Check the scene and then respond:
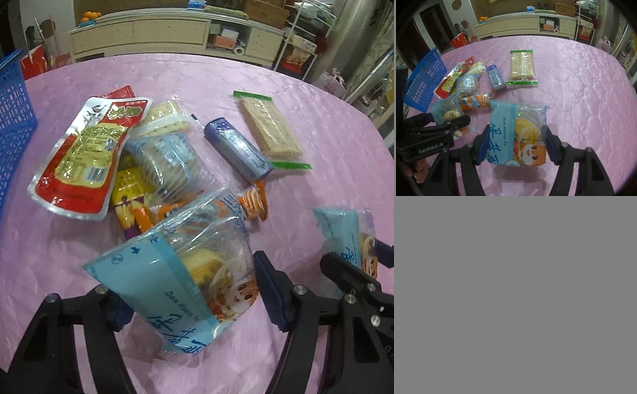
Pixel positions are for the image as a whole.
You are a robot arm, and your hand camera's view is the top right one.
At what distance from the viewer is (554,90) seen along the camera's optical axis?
18.0 cm

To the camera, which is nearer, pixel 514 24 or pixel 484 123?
pixel 484 123

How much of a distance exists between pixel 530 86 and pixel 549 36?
1492 mm

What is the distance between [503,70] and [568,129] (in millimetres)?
205

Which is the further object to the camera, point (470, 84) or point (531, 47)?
point (531, 47)

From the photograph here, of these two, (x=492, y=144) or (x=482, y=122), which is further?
(x=482, y=122)

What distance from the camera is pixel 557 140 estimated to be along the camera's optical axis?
8.2 centimetres

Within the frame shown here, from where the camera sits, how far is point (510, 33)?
1.227 m

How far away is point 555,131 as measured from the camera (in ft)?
0.465

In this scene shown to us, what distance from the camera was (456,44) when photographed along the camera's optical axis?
1156mm

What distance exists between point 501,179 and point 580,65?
1.086 ft

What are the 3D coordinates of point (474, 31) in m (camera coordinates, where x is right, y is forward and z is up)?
(-0.981, 1.477, 1.620)

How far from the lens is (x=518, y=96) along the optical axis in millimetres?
186

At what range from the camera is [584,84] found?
17.4cm

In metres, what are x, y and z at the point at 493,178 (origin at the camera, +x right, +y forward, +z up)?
(-0.041, 0.116, -0.131)

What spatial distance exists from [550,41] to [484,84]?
29.6 centimetres

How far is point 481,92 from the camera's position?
20.7 centimetres
